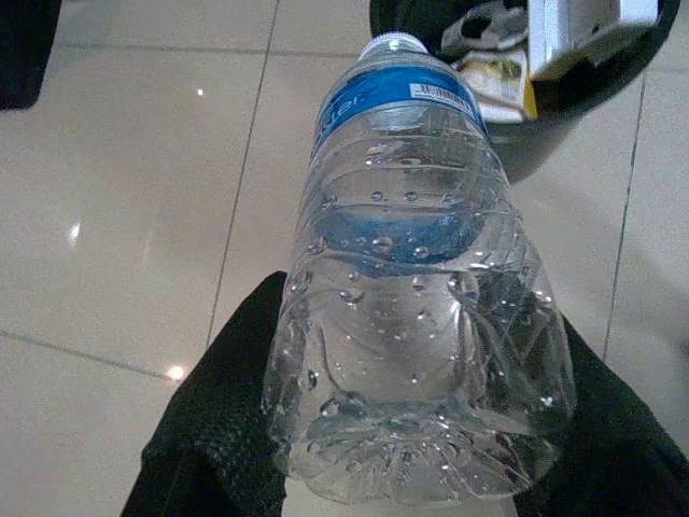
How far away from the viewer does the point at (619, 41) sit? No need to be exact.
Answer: ~37 centimeters.
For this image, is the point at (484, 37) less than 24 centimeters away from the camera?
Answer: Nope.
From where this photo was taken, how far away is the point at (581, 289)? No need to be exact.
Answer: ~58 centimeters.
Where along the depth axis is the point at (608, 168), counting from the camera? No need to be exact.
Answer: ~59 centimeters.
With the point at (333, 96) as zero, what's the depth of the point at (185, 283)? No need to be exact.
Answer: ~58 centimeters.
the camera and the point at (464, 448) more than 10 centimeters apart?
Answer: Nope.
